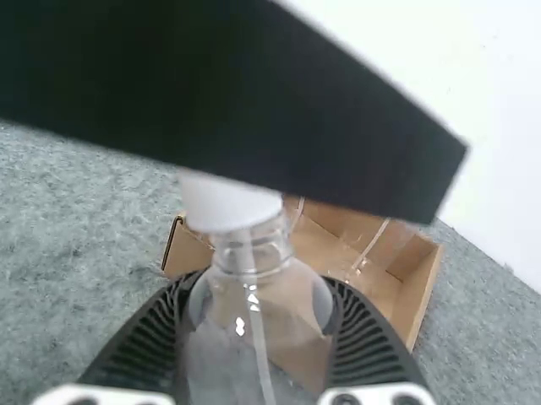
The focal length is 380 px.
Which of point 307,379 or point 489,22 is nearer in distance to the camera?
point 307,379

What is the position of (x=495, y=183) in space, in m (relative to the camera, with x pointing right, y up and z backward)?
(0.227, 0.018, -0.382)

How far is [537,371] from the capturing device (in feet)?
0.96

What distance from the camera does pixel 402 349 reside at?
0.09m

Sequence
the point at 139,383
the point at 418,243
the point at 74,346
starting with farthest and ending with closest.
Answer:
the point at 418,243
the point at 74,346
the point at 139,383

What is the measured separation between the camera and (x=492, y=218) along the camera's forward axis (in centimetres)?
38.8

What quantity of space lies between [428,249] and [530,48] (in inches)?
8.78

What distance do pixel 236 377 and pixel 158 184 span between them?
0.807 ft

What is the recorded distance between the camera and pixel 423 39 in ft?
1.31

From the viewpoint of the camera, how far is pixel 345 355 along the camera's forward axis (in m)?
0.09

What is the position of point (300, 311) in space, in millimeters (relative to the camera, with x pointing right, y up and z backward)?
(9, -29, -99)

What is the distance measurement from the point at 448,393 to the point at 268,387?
0.21 meters

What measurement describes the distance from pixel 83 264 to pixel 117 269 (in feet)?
0.07

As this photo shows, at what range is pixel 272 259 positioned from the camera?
0.10 metres

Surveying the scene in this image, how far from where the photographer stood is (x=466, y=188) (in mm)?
399

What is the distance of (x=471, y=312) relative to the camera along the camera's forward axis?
320 millimetres

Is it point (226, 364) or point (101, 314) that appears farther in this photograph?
point (101, 314)
